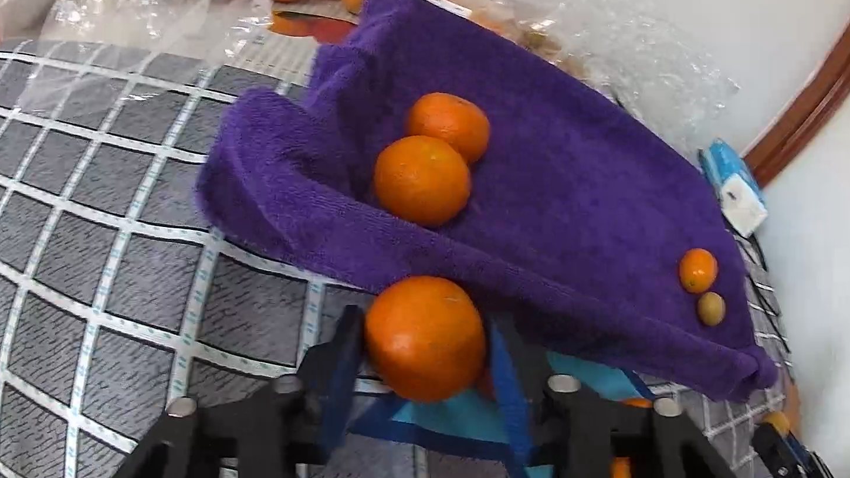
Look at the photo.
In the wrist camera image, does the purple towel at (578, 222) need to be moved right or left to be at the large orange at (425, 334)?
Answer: Left
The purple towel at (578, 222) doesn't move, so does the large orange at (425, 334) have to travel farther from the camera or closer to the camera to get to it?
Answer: Farther
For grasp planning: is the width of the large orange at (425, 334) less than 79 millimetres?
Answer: Yes
